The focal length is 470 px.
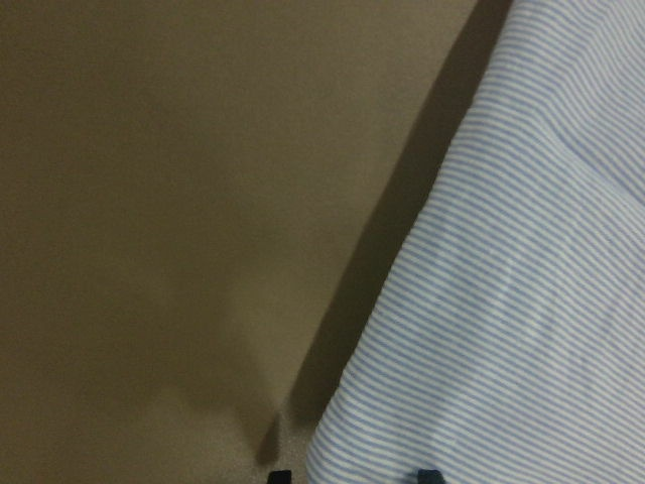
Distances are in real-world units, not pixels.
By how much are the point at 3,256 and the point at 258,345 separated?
79 millimetres

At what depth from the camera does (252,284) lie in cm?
15.1

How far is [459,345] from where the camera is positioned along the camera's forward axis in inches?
5.99

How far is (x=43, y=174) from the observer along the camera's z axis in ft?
0.44

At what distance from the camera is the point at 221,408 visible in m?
0.15

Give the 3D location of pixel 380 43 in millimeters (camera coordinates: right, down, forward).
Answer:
(19, -65, 152)

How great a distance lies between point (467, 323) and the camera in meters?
0.15

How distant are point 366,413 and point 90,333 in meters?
0.09

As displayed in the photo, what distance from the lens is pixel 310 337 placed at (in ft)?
0.52

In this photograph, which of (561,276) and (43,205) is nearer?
(43,205)

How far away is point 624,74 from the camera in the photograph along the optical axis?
16.0 centimetres

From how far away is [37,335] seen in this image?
138 mm

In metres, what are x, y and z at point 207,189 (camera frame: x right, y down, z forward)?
(-0.036, -0.017, 0.144)

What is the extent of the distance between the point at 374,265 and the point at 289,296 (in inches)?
1.21

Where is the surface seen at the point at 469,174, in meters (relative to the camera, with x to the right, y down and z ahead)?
(0.046, -0.022, 0.149)

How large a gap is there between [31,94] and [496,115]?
0.14 meters

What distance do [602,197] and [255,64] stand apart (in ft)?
0.41

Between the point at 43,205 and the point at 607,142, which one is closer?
the point at 43,205

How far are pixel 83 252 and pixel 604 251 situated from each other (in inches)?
6.80

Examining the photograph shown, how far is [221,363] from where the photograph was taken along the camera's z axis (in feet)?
0.50
